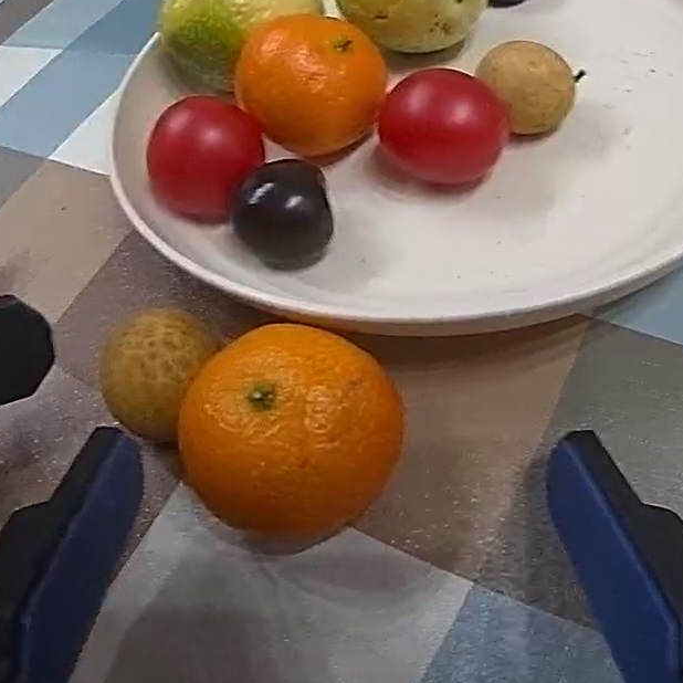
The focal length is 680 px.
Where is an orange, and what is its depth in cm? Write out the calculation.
Pixel: (289, 429)
Edge pixels: (190, 385), (386, 480)
Size in pixels = √((386 - 190)² + (480 - 385)²) = 218 px
True size ≈ 4.1 cm
Distance = focal length × true size / size in pixels = 680 × 4.1 / 218 = 12.8 cm
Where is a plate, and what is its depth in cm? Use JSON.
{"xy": [682, 119], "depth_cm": 18.1}
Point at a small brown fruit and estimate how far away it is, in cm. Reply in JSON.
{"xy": [528, 75], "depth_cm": 17.2}
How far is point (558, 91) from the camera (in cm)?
17.3
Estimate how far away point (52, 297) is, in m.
0.198
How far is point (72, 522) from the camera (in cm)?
8.4
